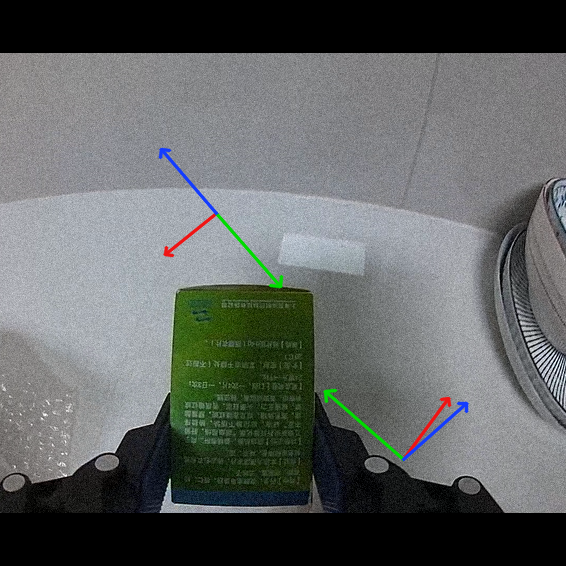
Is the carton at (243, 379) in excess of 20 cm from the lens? nope
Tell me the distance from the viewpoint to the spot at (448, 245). 25.9 cm
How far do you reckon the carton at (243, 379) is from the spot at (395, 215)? 23.2 cm
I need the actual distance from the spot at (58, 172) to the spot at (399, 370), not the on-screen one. 39.0 cm
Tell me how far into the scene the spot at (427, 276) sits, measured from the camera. 24.3 cm
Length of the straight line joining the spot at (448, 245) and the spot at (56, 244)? 38.4 cm
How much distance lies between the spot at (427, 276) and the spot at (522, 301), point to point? 8.2 cm
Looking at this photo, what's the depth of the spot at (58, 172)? 28.8 cm
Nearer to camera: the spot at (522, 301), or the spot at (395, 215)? the spot at (522, 301)
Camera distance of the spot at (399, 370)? 20.5 cm
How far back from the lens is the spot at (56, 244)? 28.3 cm
